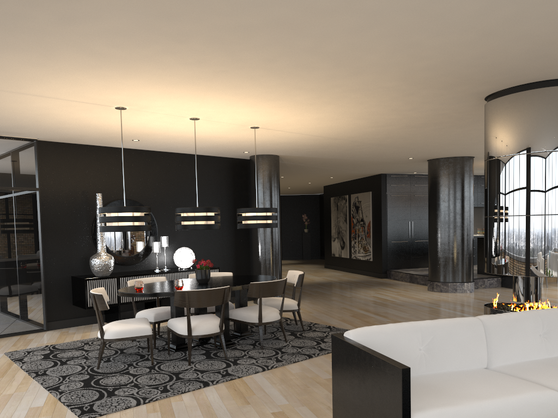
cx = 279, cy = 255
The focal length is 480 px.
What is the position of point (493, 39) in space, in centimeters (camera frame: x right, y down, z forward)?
(154, -154, 344)

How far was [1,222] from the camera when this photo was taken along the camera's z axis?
258 inches

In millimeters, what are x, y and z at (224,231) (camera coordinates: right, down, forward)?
(-1014, -445, 8908)

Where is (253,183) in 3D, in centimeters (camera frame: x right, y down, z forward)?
(-47, -131, 880)

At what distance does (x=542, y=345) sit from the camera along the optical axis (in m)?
3.30

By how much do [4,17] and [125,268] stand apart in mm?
5135

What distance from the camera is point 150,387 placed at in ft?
14.2

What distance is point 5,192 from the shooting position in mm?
6568

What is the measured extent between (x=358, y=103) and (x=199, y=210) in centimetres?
212

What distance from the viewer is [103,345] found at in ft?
16.2

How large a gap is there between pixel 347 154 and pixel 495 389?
6.85 metres

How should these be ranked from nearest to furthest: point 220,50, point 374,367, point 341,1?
point 374,367
point 341,1
point 220,50

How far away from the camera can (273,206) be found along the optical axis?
8.77 m

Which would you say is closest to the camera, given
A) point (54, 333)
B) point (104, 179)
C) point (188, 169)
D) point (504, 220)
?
point (504, 220)

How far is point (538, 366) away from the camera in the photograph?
308 cm

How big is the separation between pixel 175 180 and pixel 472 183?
5.84 m

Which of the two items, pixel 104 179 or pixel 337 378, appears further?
pixel 104 179

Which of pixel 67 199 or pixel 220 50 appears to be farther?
pixel 67 199

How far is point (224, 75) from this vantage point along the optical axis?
4.11m

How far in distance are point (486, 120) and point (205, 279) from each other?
3.57 metres

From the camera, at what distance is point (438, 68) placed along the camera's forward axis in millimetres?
4053

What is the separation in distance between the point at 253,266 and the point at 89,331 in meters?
3.18

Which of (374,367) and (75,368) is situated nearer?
(374,367)
